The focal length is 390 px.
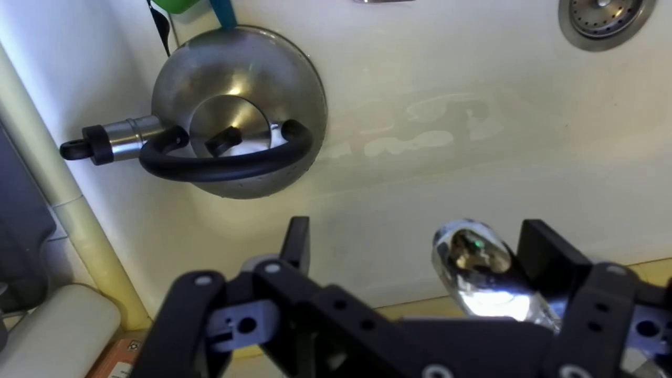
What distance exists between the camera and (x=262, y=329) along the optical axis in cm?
11.6

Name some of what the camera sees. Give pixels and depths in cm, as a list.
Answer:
- steel kettle (238, 110): 35.4 cm

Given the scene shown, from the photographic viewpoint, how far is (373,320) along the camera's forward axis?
8.6 centimetres

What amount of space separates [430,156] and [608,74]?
232 millimetres

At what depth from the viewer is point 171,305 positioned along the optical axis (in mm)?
97

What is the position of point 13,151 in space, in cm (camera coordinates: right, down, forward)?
(-26.8, -3.2, 31.7)

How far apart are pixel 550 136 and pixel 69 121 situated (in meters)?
0.541

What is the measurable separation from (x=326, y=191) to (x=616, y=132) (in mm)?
383

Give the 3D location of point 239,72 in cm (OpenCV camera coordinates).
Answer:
(-9.5, -11.2, 36.6)

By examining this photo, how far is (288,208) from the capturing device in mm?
545

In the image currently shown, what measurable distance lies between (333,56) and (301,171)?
0.489ft

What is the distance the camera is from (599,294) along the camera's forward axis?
9.6 cm

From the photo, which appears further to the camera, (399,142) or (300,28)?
(399,142)

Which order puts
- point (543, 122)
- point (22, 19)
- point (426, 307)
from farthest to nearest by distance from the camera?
point (543, 122) → point (426, 307) → point (22, 19)

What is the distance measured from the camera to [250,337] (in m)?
0.115

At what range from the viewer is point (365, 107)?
489 mm

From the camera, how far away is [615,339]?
80mm

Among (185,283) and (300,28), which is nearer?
(185,283)
